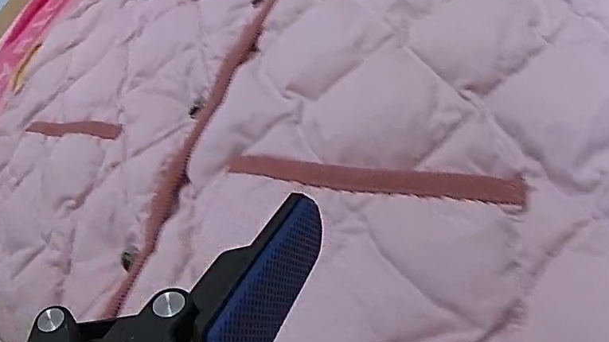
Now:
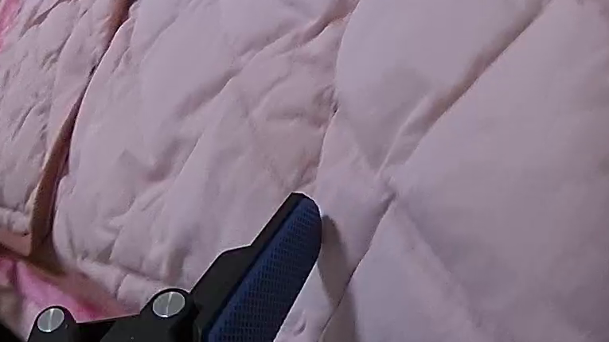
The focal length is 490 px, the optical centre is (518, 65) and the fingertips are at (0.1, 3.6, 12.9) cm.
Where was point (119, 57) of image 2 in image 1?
[181, 267]
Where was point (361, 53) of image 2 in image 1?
out of view
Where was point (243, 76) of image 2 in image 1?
out of view
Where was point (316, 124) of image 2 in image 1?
out of view
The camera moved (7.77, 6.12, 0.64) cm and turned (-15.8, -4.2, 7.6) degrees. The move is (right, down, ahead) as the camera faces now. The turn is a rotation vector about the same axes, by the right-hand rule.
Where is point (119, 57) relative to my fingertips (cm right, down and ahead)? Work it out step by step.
In image 1: (181, 267)
Lens distortion: too large to triangulate
Depth ≈ 18.8 cm
Right of the camera ≈ -20.3 cm
Down from the camera ≈ -0.4 cm
Offset = (right, down, depth) - fingertips = (-20.3, -0.4, 18.8) - (0.1, 3.6, 12.9) = (-20.4, -4.0, 5.9) cm
Between the fingers? no
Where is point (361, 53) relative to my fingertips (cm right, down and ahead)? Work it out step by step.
In image 1: out of view, so can't triangulate
Depth ≈ 14.0 cm
Right of the camera = (x - centre x) · depth / focal length = (361 - 518) · 14.0 / 490 = -4.5 cm
Down from the camera = (y - centre y) · depth / focal length = (53 - 65) · 14.0 / 490 = -0.3 cm
Offset = (right, down, depth) - fingertips = (-4.5, -0.3, 14.0) - (0.1, 3.6, 12.9) = (-4.6, -3.9, 1.1) cm
Between the fingers? no
